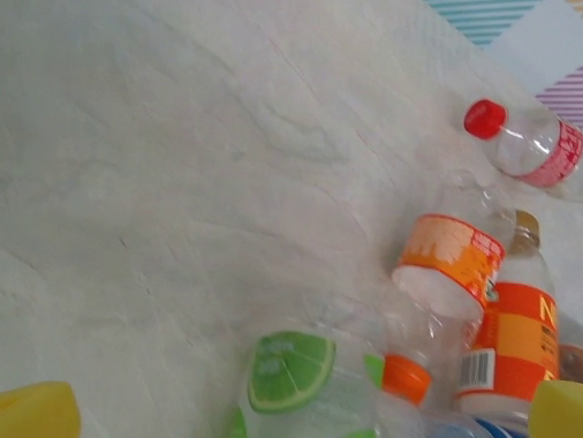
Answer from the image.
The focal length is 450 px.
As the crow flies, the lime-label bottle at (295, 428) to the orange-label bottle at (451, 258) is 0.142 meters.
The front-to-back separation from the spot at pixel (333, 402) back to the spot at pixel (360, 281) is 0.102 meters.
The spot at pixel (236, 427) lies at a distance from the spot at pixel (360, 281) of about 0.125 meters.
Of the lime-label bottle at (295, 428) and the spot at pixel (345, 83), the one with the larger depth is the spot at pixel (345, 83).
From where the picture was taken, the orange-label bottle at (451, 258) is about 0.265 meters away.
